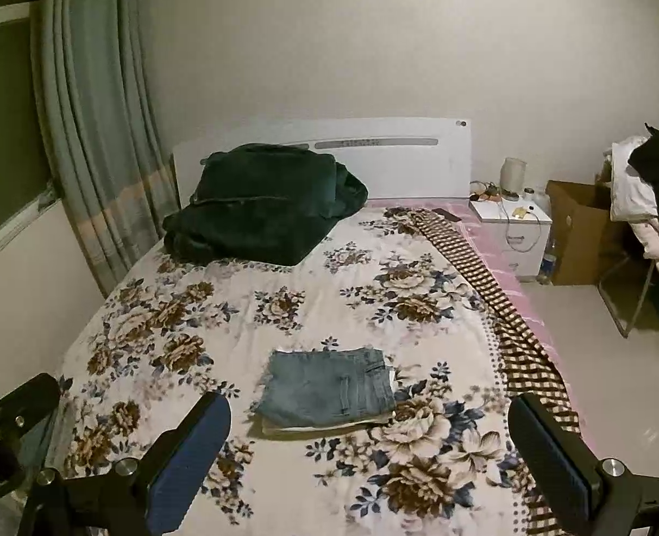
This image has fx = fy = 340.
Locate the cardboard box with one point. Don't guess: give "can't see it" if it isn't shown.
=> x=577, y=229
Find the depth of the spot at x=232, y=236. In meters, please.
=> 1.49 m
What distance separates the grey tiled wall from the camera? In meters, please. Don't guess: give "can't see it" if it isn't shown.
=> can't see it
